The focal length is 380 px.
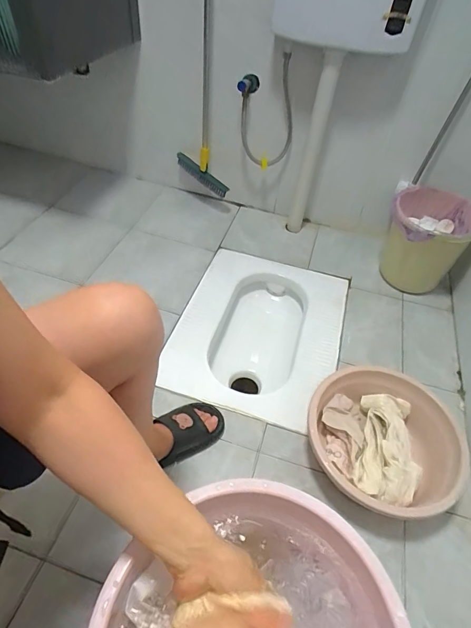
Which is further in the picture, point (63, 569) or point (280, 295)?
point (280, 295)

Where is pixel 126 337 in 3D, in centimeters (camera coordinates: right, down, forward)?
(-11.8, 2.6, 41.4)

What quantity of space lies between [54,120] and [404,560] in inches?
65.83

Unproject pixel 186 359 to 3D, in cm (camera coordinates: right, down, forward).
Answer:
(-12.2, 11.2, 94.8)

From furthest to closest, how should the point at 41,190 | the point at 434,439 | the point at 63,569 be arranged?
the point at 41,190 > the point at 434,439 > the point at 63,569

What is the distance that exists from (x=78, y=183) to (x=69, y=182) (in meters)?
0.037

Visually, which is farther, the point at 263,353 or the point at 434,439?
the point at 263,353

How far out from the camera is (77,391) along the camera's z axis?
1.167ft

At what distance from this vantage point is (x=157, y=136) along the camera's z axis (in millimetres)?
1350

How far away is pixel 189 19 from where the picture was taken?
1013 mm

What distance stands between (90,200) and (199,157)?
0.424 metres

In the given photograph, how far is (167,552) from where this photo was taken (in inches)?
13.93

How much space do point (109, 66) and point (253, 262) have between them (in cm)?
79.3

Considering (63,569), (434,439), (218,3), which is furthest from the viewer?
(218,3)

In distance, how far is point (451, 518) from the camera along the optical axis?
29.28 inches

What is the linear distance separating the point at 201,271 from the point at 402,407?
0.694m

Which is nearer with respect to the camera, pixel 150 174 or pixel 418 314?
pixel 418 314

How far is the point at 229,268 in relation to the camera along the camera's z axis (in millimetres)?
1313

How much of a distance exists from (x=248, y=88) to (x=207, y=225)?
439 millimetres

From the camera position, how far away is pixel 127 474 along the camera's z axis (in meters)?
0.353

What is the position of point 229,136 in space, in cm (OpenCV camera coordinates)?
(-1.8, -59.3, 127.8)

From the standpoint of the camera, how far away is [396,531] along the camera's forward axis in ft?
2.357

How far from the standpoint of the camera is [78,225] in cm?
133.2
